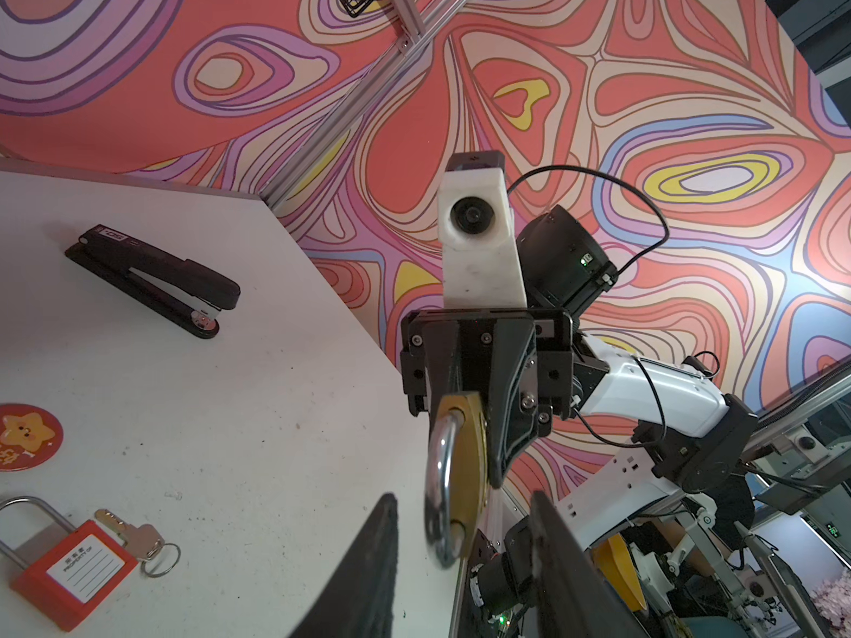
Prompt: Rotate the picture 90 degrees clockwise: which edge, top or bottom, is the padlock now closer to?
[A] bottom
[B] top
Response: B

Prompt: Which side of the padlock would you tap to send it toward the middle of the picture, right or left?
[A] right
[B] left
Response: B

